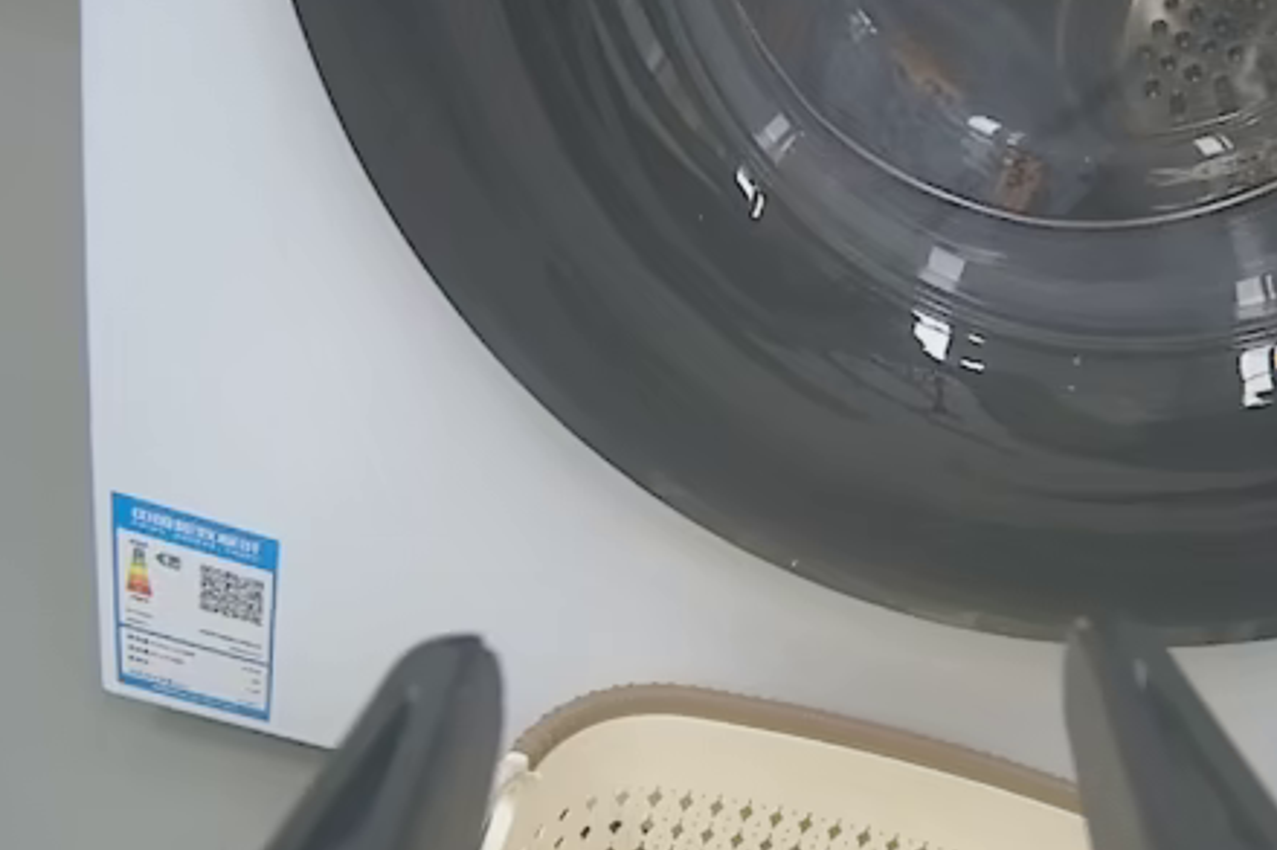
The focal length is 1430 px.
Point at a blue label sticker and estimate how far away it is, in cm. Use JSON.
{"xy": [195, 572], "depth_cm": 53.3}
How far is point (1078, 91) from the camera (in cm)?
42.4
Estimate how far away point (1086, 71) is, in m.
0.42
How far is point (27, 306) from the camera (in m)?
0.77
